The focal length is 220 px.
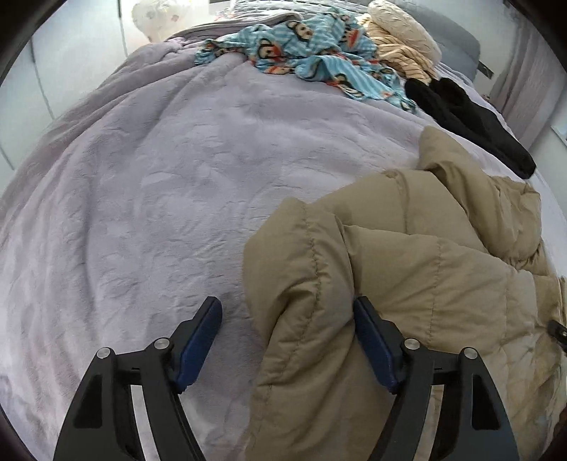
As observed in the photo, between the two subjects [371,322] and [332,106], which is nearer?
[371,322]

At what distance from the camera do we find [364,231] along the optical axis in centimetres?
11.2

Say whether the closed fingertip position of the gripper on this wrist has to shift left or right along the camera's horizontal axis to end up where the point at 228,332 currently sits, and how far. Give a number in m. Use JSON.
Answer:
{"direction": "left", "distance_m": 0.032}

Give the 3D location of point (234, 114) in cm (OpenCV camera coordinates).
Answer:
(-6.2, -15.9, 23.8)

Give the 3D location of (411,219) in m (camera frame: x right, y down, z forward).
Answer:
(0.085, -0.014, 0.127)

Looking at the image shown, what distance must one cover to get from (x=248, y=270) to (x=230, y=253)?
0.050m

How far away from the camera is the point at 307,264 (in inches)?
3.52

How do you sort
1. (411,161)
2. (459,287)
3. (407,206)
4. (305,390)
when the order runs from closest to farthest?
(305,390) → (459,287) → (407,206) → (411,161)

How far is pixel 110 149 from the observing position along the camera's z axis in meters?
0.175

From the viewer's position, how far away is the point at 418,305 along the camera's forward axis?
96 mm

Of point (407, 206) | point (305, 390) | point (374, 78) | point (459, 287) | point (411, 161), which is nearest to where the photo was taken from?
point (305, 390)

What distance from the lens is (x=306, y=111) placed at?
23.7 cm

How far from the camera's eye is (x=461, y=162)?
0.146 metres

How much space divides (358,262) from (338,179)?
4.16 inches

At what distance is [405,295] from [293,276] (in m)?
0.063

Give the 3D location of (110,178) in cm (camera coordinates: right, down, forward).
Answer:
(-17.7, -6.3, 16.4)

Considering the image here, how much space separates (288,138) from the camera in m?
0.212

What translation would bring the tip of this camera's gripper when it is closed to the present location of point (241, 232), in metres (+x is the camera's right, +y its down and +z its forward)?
(-0.030, -0.040, 0.023)

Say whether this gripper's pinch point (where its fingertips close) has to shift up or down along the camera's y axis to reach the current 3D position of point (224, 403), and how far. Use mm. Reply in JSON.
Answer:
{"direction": "down", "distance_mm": 56}

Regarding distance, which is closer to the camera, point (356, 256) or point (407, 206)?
point (356, 256)

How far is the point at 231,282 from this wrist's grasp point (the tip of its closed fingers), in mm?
33

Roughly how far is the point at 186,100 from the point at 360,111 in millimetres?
255

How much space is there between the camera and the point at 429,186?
0.142 m

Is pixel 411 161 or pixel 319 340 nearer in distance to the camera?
pixel 319 340

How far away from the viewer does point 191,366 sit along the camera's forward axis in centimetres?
6.8

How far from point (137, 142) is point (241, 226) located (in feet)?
0.604

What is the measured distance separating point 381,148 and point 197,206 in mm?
203
